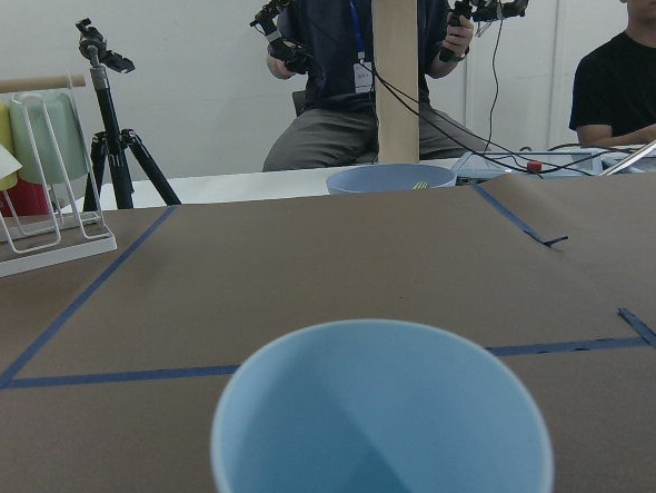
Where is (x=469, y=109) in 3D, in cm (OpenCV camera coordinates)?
(68.2, -65.9, 248.6)

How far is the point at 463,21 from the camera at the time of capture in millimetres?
1323

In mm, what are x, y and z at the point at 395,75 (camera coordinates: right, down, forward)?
(156, -398, 1202)

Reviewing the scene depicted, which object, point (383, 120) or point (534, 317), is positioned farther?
point (383, 120)

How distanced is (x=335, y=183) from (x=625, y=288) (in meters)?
0.490

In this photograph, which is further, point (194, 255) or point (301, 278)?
point (194, 255)

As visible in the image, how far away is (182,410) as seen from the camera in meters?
0.284

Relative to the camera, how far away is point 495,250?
0.464 meters

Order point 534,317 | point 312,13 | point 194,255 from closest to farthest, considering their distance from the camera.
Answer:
point 534,317, point 194,255, point 312,13

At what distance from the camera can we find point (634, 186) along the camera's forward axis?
2.055 ft

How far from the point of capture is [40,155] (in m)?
0.520

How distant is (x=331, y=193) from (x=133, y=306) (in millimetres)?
401

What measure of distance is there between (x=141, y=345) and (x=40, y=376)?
0.062m

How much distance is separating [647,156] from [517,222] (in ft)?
2.419

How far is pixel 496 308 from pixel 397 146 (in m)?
0.928

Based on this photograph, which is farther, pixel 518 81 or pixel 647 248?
pixel 518 81

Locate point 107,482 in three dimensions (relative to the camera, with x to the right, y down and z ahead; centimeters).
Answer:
(-10.2, 10.9, 23.8)

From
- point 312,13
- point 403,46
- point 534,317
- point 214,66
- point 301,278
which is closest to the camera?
point 534,317

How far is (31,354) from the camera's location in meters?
0.352

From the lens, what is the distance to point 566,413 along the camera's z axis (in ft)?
0.851

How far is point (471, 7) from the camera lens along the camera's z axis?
1.312m

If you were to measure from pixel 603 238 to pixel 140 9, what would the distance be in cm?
231.7

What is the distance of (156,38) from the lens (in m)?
2.301
